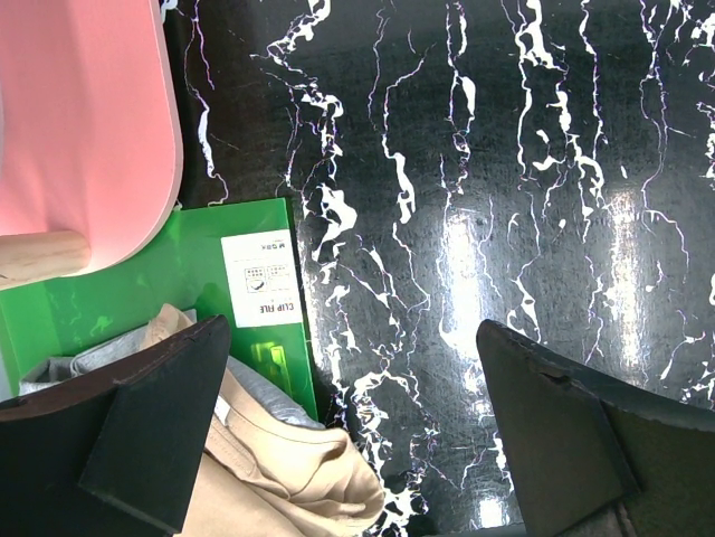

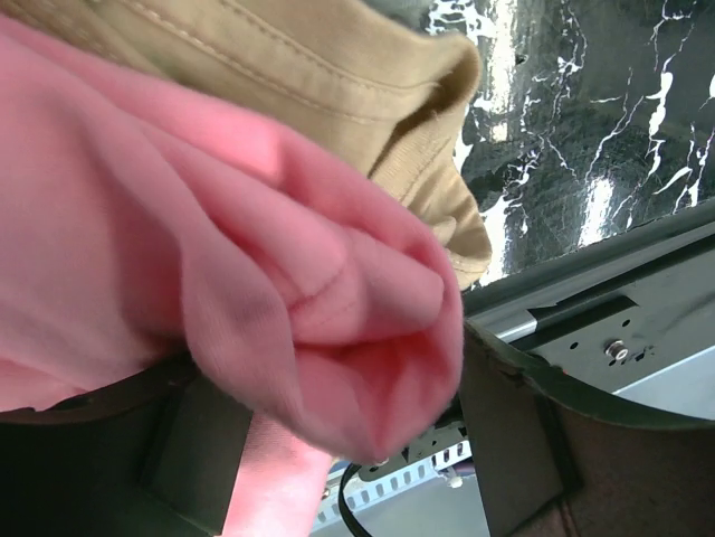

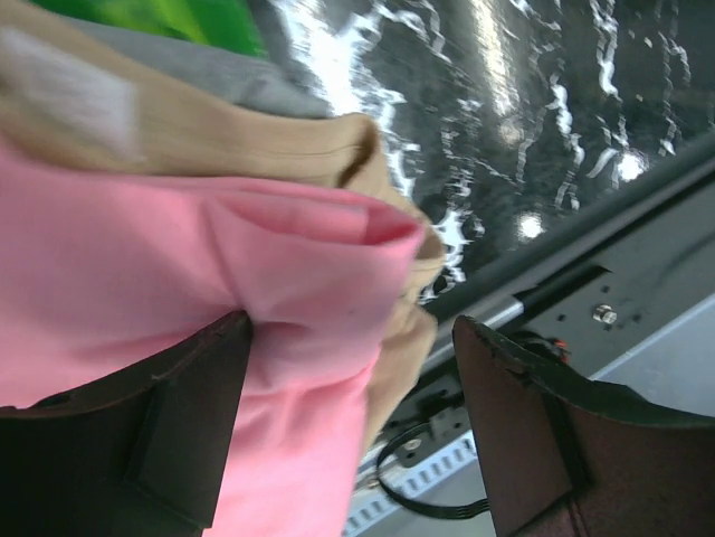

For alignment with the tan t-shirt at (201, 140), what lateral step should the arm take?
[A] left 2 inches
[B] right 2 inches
A

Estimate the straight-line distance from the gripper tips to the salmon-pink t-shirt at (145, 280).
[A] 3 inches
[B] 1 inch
A

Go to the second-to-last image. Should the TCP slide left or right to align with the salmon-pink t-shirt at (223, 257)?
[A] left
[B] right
A

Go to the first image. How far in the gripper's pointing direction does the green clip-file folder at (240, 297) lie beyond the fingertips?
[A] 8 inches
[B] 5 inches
B

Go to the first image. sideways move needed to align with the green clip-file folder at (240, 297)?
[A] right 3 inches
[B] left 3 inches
B

